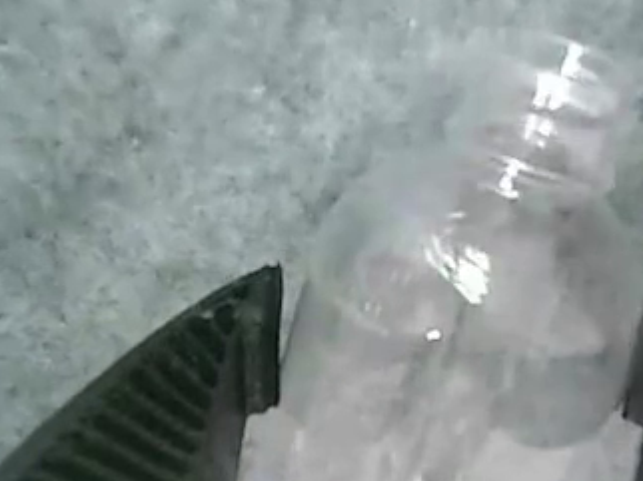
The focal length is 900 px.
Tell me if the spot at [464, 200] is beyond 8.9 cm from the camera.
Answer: Yes
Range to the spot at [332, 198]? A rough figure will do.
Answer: Approx. 13 cm
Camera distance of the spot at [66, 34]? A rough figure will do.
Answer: Approx. 12 cm
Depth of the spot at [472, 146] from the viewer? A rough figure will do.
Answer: Approx. 12 cm
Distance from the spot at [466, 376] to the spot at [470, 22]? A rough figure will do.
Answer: Approx. 5 cm
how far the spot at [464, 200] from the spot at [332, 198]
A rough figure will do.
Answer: Approx. 2 cm
